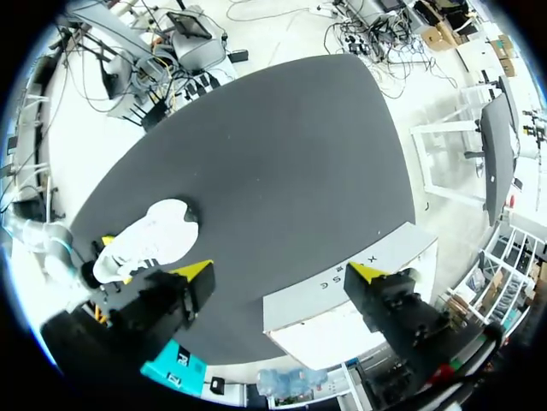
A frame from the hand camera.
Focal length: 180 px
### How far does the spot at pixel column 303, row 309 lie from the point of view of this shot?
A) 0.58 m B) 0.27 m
B

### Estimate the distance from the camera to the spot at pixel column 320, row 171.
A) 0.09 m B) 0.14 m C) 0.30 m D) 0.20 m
C

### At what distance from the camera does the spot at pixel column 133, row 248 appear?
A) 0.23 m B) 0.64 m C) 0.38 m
A

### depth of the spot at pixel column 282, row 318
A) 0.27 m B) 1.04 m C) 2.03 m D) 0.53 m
A

